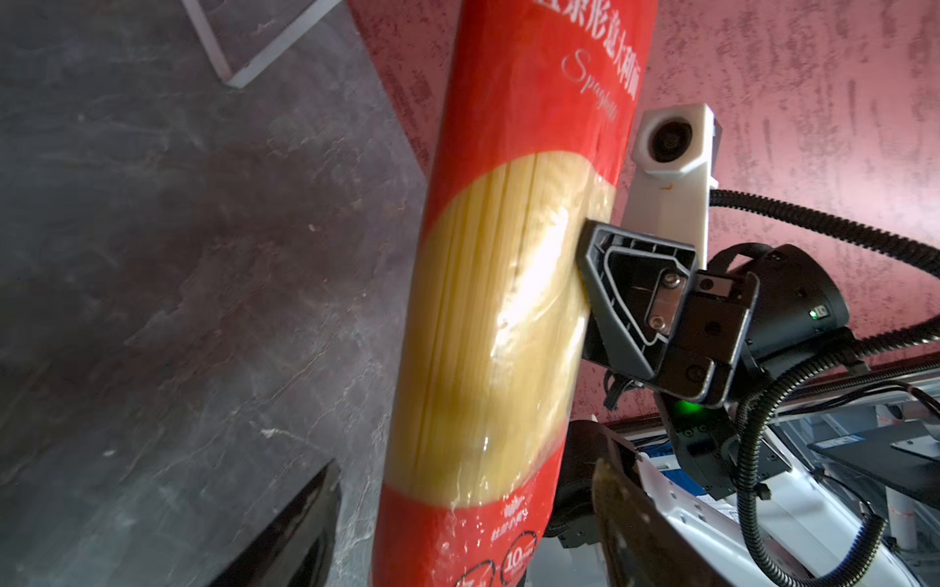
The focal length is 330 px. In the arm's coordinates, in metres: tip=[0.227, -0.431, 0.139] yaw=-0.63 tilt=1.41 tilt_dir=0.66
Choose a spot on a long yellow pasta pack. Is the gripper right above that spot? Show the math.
Long yellow pasta pack: pixel (550, 59)
Spot straight below the gripper: (420, 491)
Error right in the image ≈ -0.056 m (measured in the arm's xy plane; from this camera angle, the point appears right of the landing spot)
Error up in the image ≈ 0.079 m
Image right, in the arm's axes = (cos(yaw), sin(yaw)) = (cos(-0.63), sin(-0.63)) = (0.808, -0.589)
Image up, in the arm's axes = (-sin(yaw), cos(yaw)) = (0.589, 0.808)
Move = error right × image right + error up × image up = -0.056 × (0.808, -0.589) + 0.079 × (0.589, 0.808) = (0.001, 0.097) m
Target = tip + move = (0.227, -0.431) + (0.001, 0.097) = (0.228, -0.334) m
Length of the move = √(0.001² + 0.097²) = 0.097 m
Lined up (within 0.02 m)? 0.097 ≥ 0.02, so no
